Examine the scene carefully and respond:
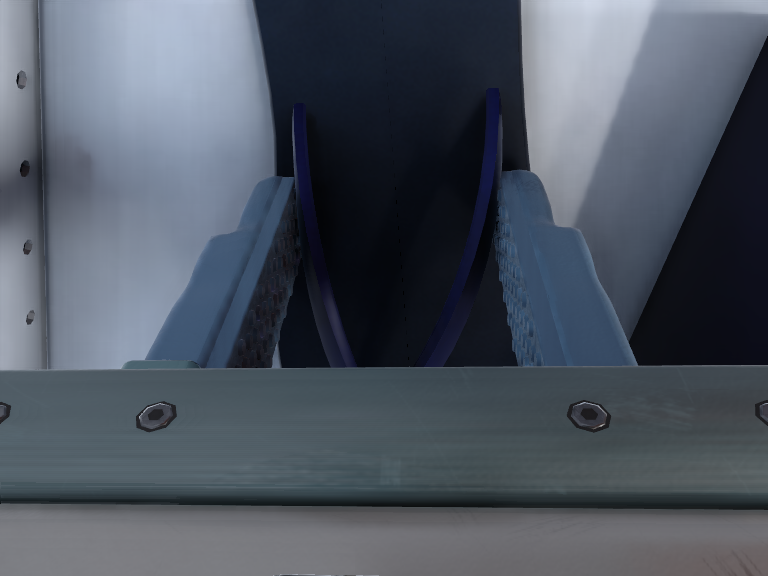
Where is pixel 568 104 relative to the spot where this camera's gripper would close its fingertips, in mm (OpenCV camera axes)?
(47, -29, 7)

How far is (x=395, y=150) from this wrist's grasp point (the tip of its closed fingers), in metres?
0.015

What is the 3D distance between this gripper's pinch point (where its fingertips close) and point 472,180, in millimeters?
22

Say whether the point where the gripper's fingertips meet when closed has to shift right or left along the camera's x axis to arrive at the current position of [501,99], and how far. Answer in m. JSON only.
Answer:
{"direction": "right", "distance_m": 0.026}

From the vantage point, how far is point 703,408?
0.071 metres

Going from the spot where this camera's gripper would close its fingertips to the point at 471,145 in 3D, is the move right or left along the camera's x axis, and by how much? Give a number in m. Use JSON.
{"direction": "right", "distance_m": 0.019}

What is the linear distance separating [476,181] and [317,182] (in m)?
0.043

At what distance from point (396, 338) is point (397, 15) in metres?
0.089

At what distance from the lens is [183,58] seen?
17.0cm

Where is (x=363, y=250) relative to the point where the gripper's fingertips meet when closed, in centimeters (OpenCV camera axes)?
(-0.9, 1.0, 1.3)

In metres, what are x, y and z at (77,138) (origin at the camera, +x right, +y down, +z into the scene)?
(-0.089, -0.043, 0.181)

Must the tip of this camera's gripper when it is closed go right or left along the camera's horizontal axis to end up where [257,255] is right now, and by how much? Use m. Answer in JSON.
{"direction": "left", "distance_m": 0.029}

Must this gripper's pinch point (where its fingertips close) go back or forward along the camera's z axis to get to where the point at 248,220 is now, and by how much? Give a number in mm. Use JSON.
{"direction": "back", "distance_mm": 23}

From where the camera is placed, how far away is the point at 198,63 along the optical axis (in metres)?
0.170

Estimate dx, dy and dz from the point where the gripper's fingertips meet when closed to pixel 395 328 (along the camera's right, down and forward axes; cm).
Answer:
(0.0, 3.3, 2.3)

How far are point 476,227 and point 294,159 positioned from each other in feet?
0.158

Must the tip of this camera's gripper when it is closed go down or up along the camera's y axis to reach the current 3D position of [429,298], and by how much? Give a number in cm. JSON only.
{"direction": "down", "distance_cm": 2.4}

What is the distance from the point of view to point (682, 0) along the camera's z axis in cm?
15.8

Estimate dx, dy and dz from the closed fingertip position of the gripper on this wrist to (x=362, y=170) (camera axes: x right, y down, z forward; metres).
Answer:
(-0.009, -0.010, 0.003)

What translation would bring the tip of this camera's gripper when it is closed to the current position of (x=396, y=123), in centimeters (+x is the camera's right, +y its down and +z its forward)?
(0.0, -2.1, -0.3)
